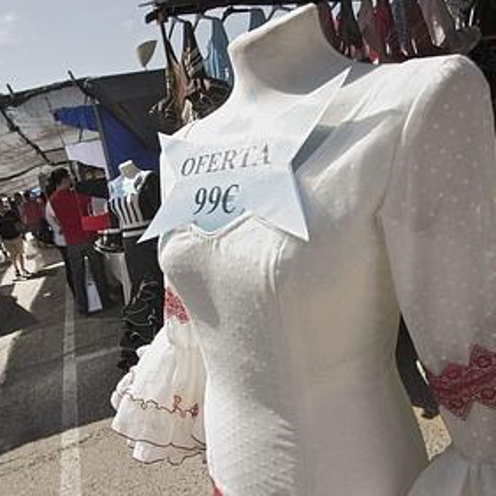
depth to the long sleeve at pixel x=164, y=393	3.9ft
